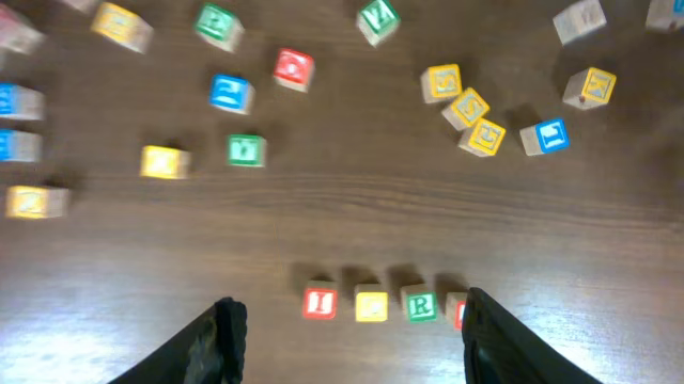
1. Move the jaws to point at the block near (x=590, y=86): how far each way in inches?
10.2 to the right; 0.6 up
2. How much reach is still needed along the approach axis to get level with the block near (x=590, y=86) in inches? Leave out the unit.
11.8
